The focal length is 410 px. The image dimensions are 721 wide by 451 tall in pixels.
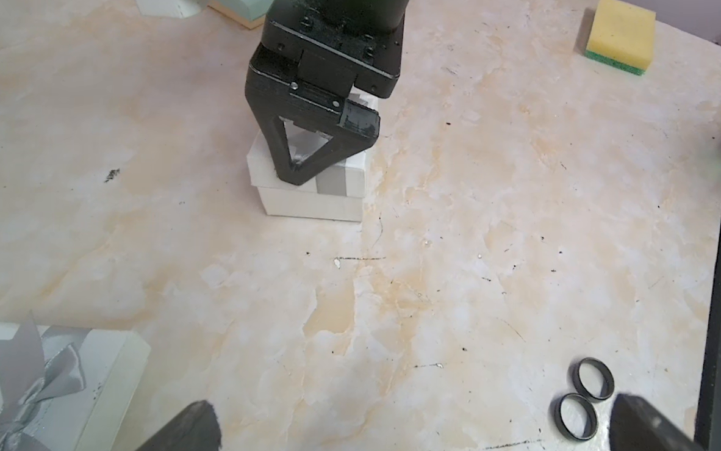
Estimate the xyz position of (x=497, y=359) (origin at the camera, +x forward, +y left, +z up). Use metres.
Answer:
(0.252, -0.086, -0.077)

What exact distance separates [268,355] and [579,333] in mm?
197

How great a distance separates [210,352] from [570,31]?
497mm

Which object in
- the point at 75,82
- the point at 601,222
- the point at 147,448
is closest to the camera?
the point at 147,448

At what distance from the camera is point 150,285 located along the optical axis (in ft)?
0.911

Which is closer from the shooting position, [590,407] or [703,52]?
[590,407]

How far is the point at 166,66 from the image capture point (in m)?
0.396

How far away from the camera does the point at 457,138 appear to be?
0.355 m

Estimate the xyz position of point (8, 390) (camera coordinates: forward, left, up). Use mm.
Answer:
(207, 153, -67)

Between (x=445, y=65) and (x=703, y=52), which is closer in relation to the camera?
(x=445, y=65)

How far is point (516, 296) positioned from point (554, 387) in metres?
0.057

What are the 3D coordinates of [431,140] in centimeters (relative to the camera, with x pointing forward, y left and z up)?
(35.3, -6.4, 7.1)

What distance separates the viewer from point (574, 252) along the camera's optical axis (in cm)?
29.3

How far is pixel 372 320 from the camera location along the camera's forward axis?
265 millimetres

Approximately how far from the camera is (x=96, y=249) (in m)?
0.291

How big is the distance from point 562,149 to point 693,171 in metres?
0.123

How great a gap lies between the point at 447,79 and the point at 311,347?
0.279 meters

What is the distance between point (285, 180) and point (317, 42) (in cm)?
9.9

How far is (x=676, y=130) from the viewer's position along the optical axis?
14.56 inches

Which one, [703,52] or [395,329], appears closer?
[395,329]

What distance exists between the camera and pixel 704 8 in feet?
1.655

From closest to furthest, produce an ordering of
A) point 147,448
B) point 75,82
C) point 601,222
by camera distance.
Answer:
point 147,448
point 601,222
point 75,82

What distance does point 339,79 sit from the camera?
198mm
